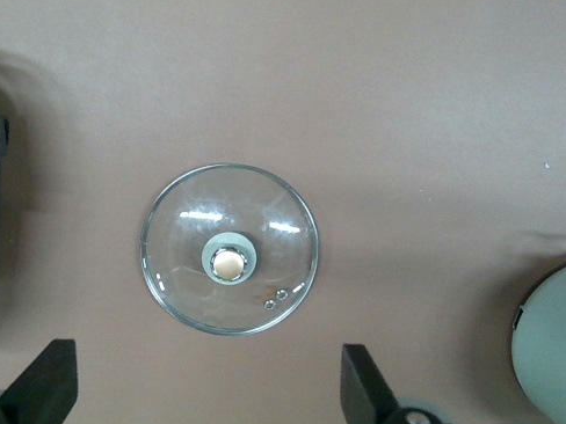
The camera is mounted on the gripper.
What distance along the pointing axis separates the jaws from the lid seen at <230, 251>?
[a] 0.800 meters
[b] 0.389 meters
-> b
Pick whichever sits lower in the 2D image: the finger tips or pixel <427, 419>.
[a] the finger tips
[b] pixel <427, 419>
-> b
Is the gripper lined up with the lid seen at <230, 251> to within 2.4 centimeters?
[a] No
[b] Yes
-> a
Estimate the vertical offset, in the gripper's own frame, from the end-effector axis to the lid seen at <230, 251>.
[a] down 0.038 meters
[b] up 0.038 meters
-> a
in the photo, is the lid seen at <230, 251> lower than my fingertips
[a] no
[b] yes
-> a
